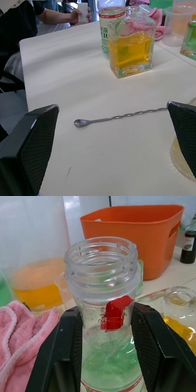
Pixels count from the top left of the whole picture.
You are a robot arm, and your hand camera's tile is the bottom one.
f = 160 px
Say the depth of the juice bottle at (x=104, y=331).
approx. 88 mm
Say the depth of point (x=88, y=296).
approx. 72 mm
Say the depth of point (x=154, y=324).
approx. 69 mm
Say the depth of point (x=7, y=206).
approx. 254 mm
Say the depth of point (x=126, y=370).
approx. 103 mm
